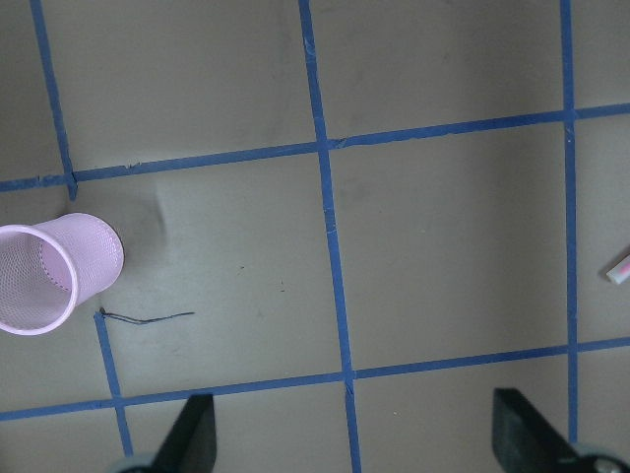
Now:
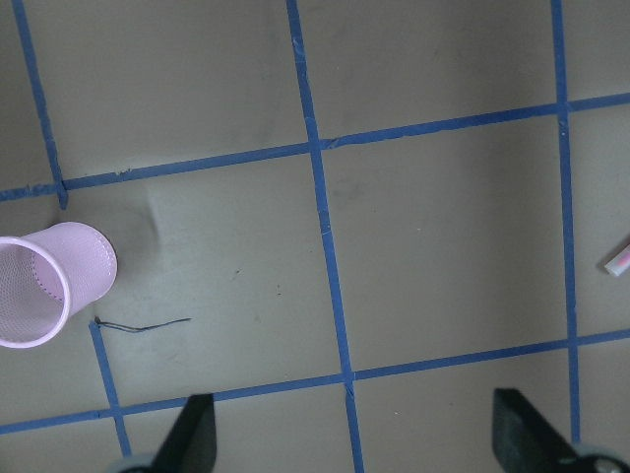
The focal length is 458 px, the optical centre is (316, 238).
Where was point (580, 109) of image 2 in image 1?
[586, 117]
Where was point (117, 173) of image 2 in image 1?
[127, 167]
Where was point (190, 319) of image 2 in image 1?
[194, 313]
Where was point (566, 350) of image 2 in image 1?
[566, 356]
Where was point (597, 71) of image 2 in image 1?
[604, 80]
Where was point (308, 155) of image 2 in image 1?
[316, 154]
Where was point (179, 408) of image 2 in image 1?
[180, 403]
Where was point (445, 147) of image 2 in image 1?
[451, 150]
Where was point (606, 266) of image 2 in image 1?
[608, 274]
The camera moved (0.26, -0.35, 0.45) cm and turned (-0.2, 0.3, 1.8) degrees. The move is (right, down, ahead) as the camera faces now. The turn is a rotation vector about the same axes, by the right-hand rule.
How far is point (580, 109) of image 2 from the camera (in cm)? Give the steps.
Match in image 1: (586, 117)
Lens distortion: small
With the camera's turn undone = (586, 117) rotated by (0.2, -0.3, -1.8) degrees = (579, 107)
Shift in y = 107 − 109 = -2 px, too small to triangulate
Estimated depth ≈ 43.1 cm
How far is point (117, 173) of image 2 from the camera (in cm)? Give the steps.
Match in image 1: (127, 167)
Lens distortion: small
With the camera's turn undone = (127, 167) rotated by (0.2, -0.3, -1.8) degrees = (122, 171)
Shift in x = 122 − 117 = 5 px, too small to triangulate
Estimated depth ≈ 43.3 cm
